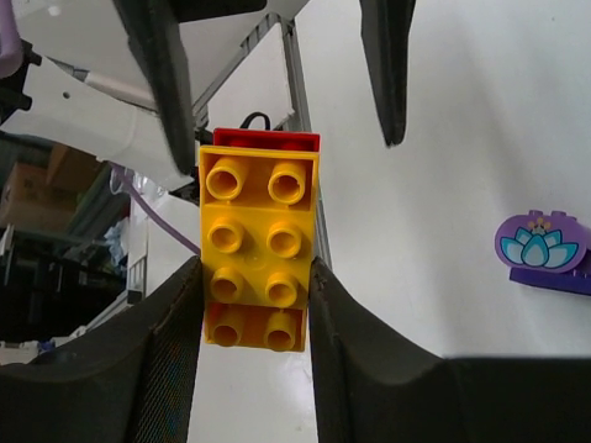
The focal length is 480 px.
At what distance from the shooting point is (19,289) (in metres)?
2.29

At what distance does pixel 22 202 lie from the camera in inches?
169.10

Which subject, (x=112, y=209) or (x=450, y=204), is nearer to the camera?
(x=450, y=204)

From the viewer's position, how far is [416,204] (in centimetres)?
46.9

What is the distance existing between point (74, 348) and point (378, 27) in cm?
12.9

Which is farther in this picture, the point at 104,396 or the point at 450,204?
the point at 450,204

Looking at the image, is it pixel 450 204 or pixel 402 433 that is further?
pixel 450 204

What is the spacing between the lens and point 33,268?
7.902 ft

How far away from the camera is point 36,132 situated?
16.98 inches

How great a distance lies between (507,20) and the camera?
0.43m

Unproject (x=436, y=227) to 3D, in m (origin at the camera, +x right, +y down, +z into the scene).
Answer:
(0.128, 0.005, 0.446)

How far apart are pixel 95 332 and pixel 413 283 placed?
0.40 m

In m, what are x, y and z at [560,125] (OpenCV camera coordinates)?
(0.204, -0.074, 0.374)

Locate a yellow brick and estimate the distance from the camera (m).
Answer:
(256, 232), 0.132 m

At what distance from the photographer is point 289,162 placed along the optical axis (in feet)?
0.41

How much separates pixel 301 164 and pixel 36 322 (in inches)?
98.46

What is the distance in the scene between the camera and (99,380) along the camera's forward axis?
0.192 ft

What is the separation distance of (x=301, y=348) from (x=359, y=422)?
0.08 meters
